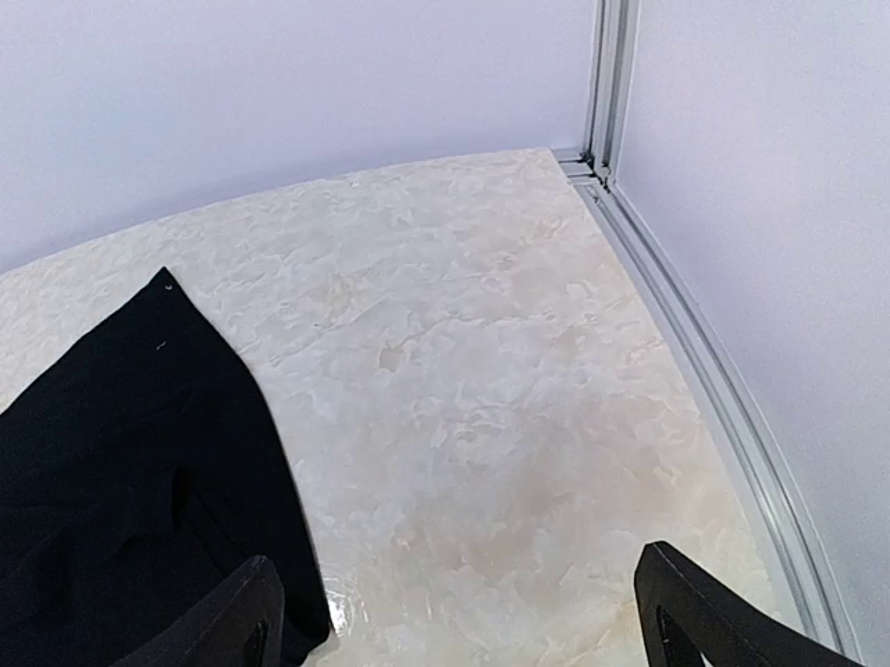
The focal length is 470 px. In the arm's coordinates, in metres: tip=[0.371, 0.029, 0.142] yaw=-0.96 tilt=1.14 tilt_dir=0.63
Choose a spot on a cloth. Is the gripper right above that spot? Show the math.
Cloth: at (146, 480)
Where the gripper would land: (464, 628)
Gap right in the picture ~ -0.183 m
Gap up in the picture ~ 0.066 m
Picture right, in the arm's axes = (cos(yaw), sin(yaw)) = (cos(-0.96), sin(-0.96)) = (0.574, -0.819)
Picture up, in the arm's axes = (-sin(yaw), cos(yaw)) = (0.819, 0.574)
Move = gap right * picture right + gap up * picture up = -0.183 * (0.574, -0.819) + 0.066 * (0.819, 0.574) = (-0.051, 0.188) m
Target = tip + move = (0.371, 0.029) + (-0.051, 0.188) = (0.320, 0.217) m
Distance to move = sqrt((-0.051)**2 + 0.188**2) = 0.195 m
Lined up (within 0.02 m)? 0.195 >= 0.02, so no
